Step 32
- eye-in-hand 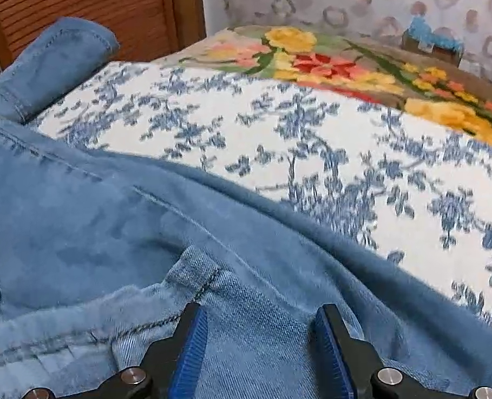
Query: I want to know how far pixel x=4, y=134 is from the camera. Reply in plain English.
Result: 8.4 inches from the camera.
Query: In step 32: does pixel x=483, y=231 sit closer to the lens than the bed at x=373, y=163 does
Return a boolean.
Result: True
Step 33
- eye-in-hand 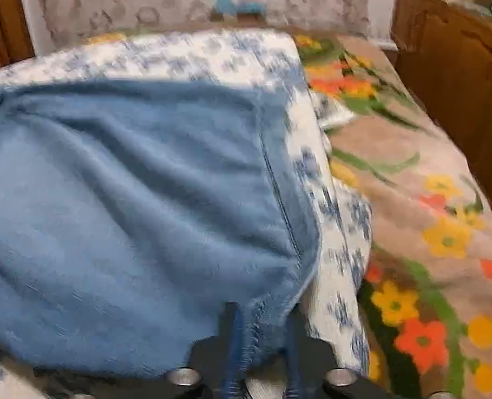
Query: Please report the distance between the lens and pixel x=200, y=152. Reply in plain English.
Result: 9.1 inches, roughly.
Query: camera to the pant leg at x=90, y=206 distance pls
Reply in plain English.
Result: 7.8 inches, roughly.
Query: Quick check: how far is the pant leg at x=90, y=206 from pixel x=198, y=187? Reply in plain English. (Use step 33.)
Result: Close to 2.8 inches.
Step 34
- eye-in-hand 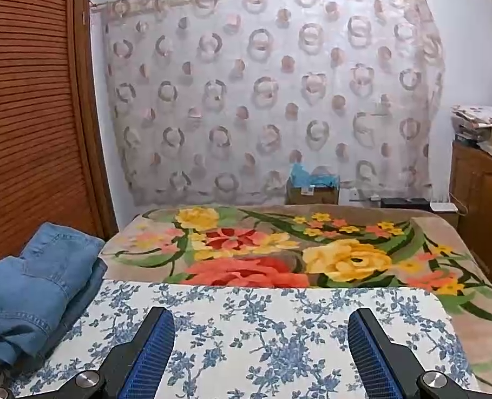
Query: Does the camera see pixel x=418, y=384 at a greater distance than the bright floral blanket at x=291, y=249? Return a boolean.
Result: False
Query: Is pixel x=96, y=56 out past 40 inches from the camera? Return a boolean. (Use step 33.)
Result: False
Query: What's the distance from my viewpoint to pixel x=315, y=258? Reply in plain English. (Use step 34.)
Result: I'd say 43.8 inches.
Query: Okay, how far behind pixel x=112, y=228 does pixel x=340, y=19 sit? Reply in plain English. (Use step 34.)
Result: Pixel x=340, y=19 sits 11.0 inches further back.
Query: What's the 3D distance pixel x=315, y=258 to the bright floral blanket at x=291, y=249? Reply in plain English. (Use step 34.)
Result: 4.4 inches
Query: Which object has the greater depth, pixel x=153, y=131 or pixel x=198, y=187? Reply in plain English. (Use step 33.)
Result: Pixel x=153, y=131 is farther.
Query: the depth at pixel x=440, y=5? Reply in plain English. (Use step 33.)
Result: Roughly 48.3 inches from the viewpoint.
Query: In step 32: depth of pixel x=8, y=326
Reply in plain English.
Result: It's about 4.5 inches away.
